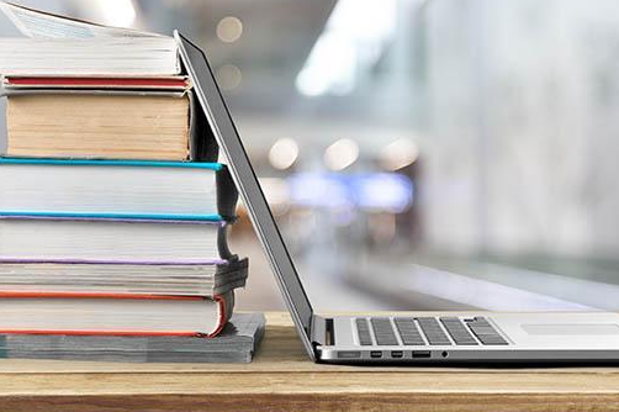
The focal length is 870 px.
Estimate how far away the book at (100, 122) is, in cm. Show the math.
Edge pixels: (6, 128), (211, 128)
Real size ~ 19.2 cm
Size in the image = 211 - 6 = 205 px
Depth = focal length * real size / size in the image = 870 * 19.2 / 205 = 81.5 cm
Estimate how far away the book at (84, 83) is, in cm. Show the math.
Edge pixels: (2, 82), (189, 82)
Real size ~ 17.4 cm
Size in the image = 189 - 2 = 187 px
Depth = focal length * real size / size in the image = 870 * 17.4 / 187 = 81.0 cm
